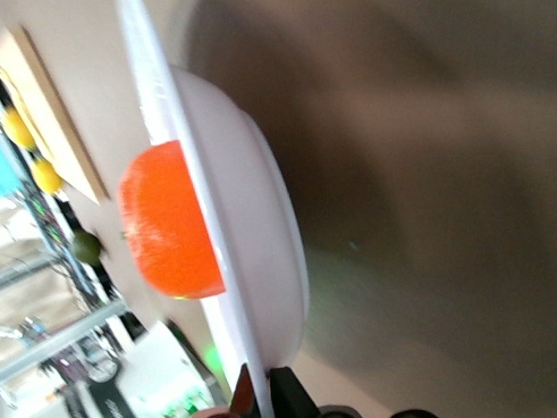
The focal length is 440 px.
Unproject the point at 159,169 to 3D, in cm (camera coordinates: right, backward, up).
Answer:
(-4.3, -16.3, 1.4)

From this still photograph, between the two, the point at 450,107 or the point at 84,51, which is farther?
the point at 84,51

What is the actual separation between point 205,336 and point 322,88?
1.471ft

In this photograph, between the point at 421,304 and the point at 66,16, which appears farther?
the point at 66,16

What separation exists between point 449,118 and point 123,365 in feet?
2.15

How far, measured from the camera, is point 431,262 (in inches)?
6.26

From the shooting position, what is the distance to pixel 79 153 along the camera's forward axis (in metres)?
0.60

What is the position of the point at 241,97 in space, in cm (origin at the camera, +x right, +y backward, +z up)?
(-1.8, -21.8, 5.4)

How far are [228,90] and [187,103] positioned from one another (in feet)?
0.33

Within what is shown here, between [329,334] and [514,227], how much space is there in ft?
0.50

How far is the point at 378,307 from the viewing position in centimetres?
20.0

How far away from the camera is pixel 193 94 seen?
13.4 centimetres

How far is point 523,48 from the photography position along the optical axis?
0.10m

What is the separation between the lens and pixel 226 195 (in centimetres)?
12.4

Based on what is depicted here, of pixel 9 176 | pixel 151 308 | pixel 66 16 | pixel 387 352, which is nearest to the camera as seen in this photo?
pixel 387 352

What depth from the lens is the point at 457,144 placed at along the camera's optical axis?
0.13 meters

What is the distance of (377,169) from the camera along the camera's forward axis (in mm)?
162

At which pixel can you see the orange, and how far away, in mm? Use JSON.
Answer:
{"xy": [168, 225], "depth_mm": 157}
